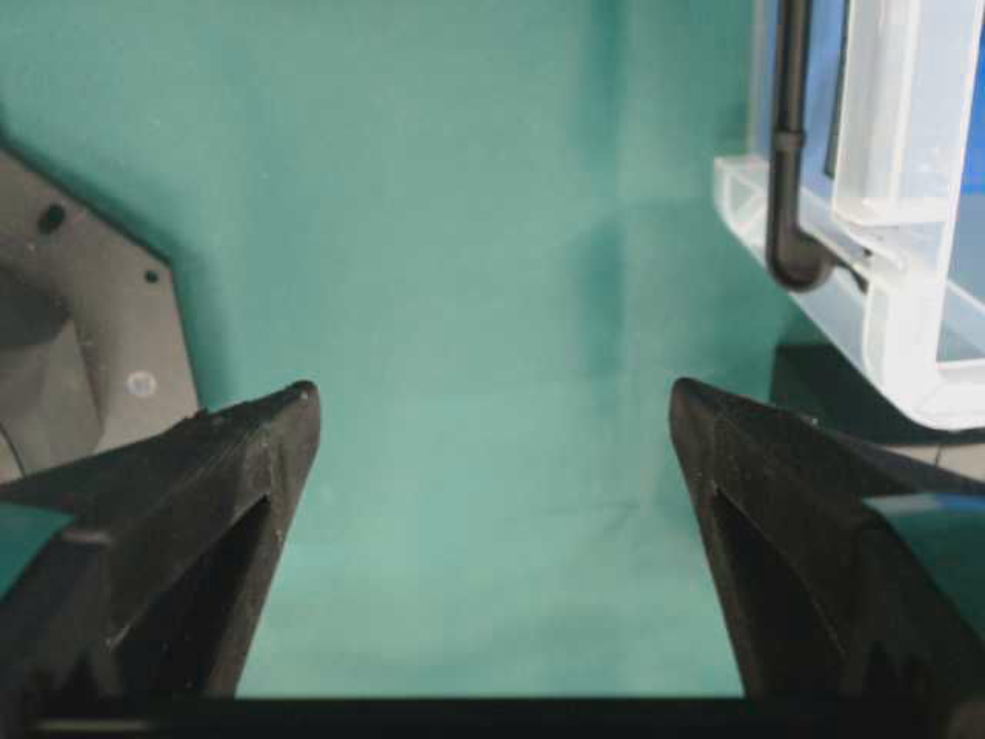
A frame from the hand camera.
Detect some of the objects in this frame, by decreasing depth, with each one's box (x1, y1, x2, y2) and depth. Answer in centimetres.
1. black plastic pipe: [765, 0, 836, 291]; 30.0 cm
2. clear plastic bin: [714, 0, 985, 430]; 23.2 cm

